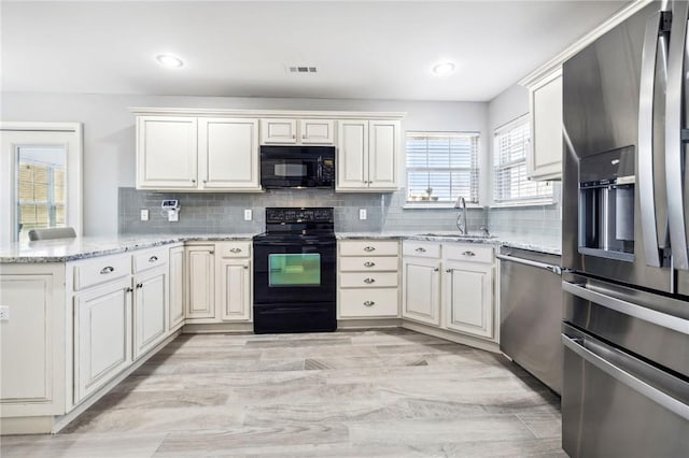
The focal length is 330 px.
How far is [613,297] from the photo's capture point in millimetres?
1168

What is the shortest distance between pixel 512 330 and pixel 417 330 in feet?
3.34

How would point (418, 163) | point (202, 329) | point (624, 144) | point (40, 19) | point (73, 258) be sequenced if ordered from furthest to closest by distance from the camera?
point (418, 163) > point (202, 329) > point (40, 19) > point (73, 258) > point (624, 144)

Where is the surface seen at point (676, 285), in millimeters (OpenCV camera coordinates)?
(943, 161, 944)

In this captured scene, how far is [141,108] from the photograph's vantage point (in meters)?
3.25

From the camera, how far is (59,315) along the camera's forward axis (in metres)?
1.61

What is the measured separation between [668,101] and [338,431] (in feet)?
5.96

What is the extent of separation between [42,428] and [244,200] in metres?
2.40

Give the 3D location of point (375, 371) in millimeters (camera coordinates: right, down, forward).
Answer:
(214, 993, 2312)

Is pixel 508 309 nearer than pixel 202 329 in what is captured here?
Yes

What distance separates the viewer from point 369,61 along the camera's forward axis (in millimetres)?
2805

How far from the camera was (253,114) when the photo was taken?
3.30 meters

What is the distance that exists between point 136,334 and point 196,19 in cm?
214

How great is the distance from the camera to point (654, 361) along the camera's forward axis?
3.35 ft

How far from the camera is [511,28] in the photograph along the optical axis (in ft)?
7.57

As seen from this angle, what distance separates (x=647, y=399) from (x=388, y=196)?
2910 mm

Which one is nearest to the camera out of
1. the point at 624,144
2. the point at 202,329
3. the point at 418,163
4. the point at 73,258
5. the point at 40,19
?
the point at 624,144

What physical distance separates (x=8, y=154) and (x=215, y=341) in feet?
9.94

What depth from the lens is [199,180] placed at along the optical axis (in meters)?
3.32

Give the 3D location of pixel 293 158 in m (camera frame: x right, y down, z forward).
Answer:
(-0.51, -0.70, 3.31)

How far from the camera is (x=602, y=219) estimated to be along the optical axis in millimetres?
1245

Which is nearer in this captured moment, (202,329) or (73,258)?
(73,258)

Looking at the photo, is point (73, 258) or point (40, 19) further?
point (40, 19)
